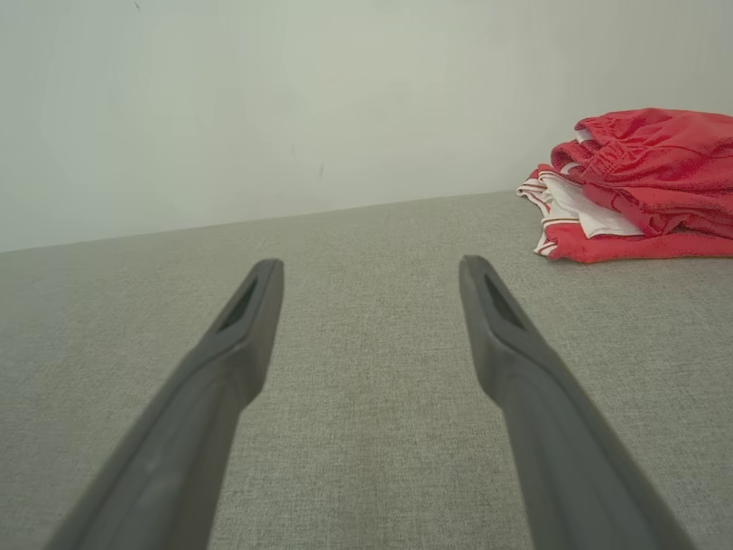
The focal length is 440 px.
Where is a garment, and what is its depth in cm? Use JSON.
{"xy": [700, 173], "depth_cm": 31.2}
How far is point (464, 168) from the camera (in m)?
0.636
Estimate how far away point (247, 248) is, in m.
0.402
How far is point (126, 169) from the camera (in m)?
0.653
